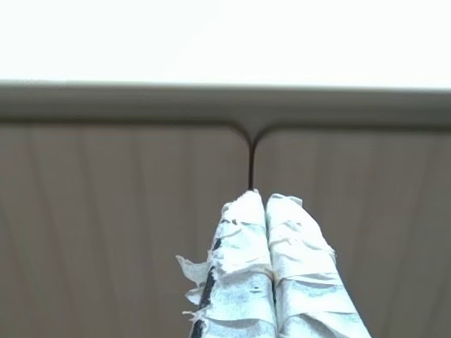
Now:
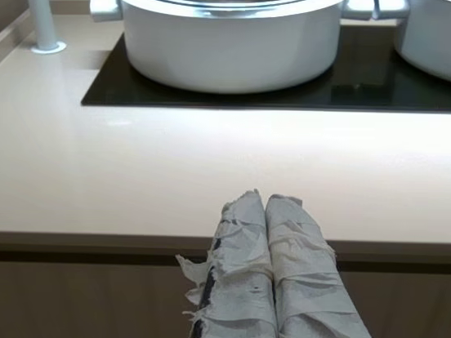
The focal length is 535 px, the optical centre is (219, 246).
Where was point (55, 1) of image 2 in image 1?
out of view
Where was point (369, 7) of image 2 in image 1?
out of view
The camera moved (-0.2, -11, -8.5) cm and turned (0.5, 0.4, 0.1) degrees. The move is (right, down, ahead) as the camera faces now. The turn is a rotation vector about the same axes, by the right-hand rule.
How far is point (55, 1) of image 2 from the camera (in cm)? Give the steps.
Same point in image 1: out of view, so can't triangulate
Depth by eye: about 102.0 cm
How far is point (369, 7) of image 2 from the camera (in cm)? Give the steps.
Same point in image 1: out of view, so can't triangulate
Depth by eye: about 77.8 cm
